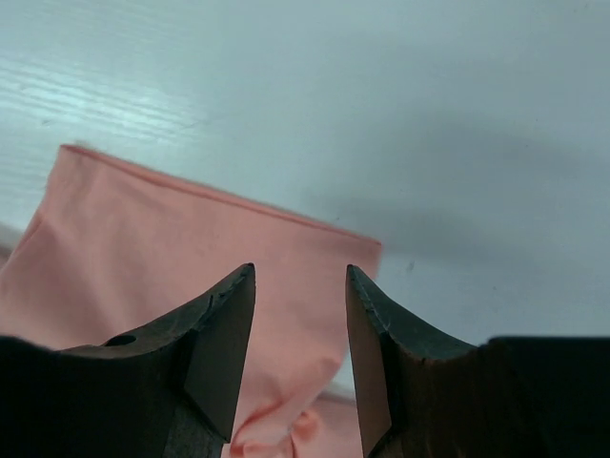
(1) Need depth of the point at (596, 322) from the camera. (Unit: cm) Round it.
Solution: 25 cm
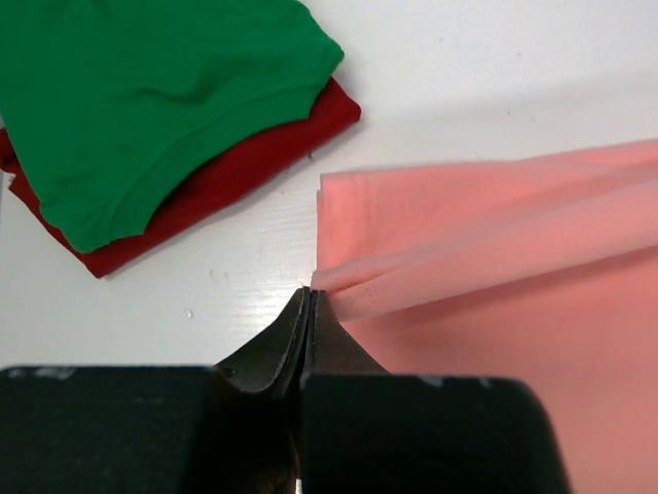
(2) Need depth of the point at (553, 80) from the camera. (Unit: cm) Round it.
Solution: 27 cm
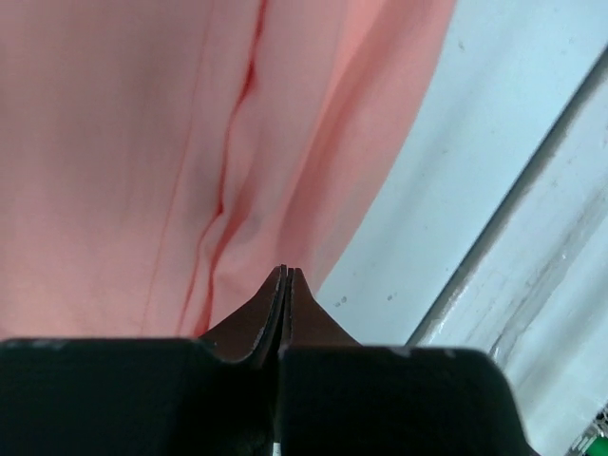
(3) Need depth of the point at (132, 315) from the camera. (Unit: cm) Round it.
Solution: 18 cm
